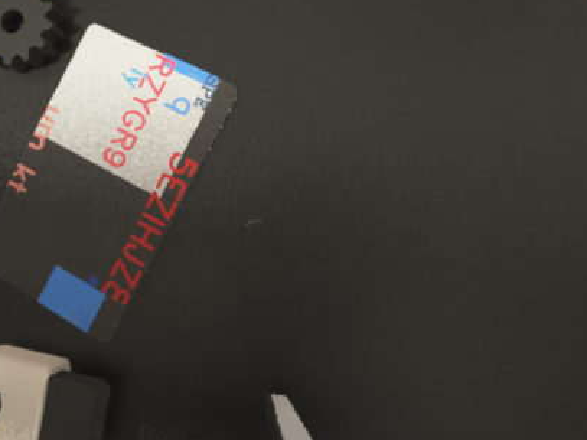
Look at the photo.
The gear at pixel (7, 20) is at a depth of 153 millimeters.
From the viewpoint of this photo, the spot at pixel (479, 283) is 152 millimeters away.
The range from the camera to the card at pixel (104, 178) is 155 millimeters.
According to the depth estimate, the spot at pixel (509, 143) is 153 millimeters from the camera.
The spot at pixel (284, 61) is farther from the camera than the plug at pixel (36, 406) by 20 millimeters.
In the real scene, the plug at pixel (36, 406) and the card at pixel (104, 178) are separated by 67 millimeters, point to point.
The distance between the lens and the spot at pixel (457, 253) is 152 millimeters.
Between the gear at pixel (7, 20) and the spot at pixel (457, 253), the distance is 151 millimeters.
